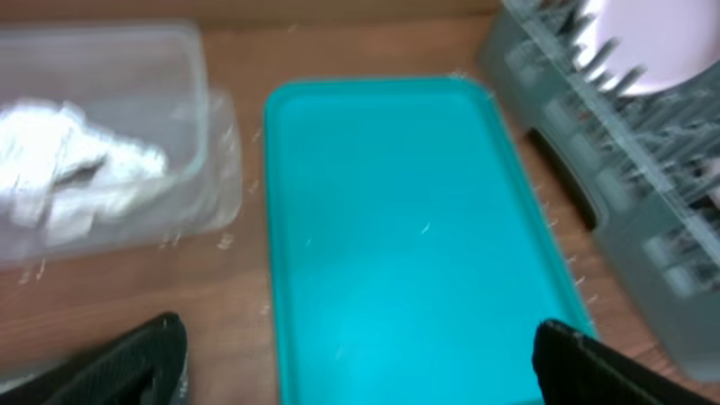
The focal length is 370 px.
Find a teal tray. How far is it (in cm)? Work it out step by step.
Pixel: (421, 276)
Endpoints: (270, 249), (551, 238)
Size in the image = sqrt((551 - 270)^2 + (249 - 238)^2) = 281 px
Actual size ≈ 30.9 cm
Depth = focal length * actual size / size in the image = 370 * 30.9 / 281 = 40.7 cm
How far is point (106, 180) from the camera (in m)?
0.362
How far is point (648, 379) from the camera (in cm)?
6.3
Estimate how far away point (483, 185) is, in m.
0.447
